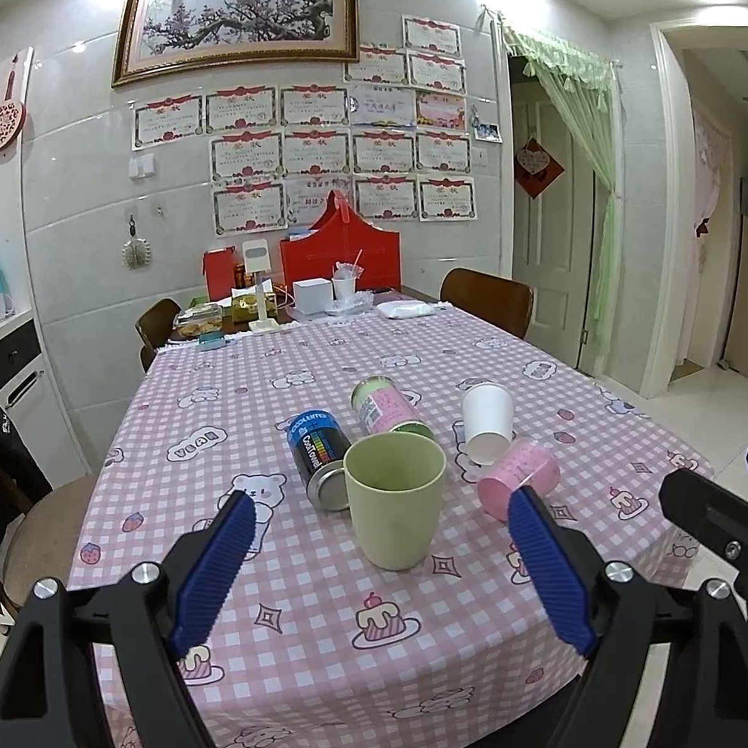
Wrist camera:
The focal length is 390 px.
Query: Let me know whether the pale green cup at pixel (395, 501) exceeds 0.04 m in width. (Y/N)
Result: Y
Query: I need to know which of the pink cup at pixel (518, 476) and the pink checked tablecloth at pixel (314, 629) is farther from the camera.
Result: pink cup
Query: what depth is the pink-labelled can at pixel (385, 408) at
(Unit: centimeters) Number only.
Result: 44
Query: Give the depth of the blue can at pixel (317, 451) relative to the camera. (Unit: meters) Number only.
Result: 0.38
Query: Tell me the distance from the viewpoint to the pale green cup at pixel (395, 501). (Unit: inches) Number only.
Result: 10
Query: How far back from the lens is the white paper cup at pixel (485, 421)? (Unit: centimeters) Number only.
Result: 43
